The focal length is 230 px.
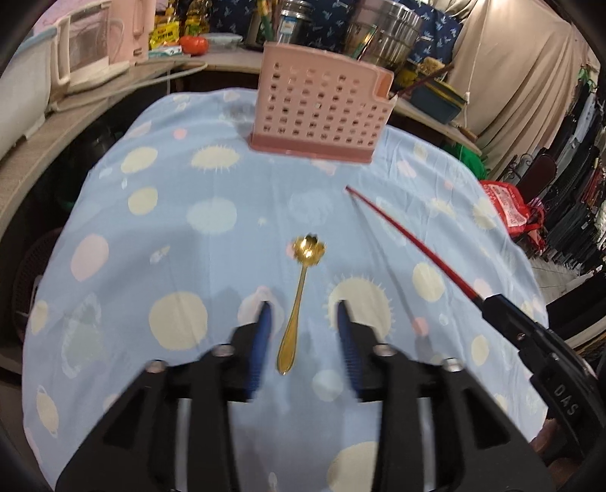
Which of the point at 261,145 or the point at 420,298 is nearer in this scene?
the point at 420,298

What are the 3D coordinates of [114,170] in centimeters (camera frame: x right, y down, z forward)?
(-24.1, -9.5, 21.2)

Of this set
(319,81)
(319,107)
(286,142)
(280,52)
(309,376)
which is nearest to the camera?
(309,376)

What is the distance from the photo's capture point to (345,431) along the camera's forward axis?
12.6cm

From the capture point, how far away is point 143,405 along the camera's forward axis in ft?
0.148

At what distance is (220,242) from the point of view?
0.194 meters

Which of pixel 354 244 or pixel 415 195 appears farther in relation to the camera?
pixel 415 195

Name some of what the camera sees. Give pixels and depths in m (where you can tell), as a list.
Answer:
- chopstick [417,242]
- gold spoon [309,248]: 0.211 m
- blue spotted tablecloth [152,227]: 0.182 m

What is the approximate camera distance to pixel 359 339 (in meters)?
0.088

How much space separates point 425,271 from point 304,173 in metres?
0.184

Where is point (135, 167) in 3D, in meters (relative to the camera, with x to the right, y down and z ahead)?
(-0.208, -0.097, 0.222)

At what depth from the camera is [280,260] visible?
0.658 feet

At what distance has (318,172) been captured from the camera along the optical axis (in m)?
0.284

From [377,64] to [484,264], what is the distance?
78.1 cm

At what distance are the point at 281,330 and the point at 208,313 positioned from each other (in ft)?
0.184

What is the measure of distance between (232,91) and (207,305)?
35.7cm

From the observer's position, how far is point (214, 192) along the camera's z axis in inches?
8.86

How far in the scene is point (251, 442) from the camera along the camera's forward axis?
0.358 feet
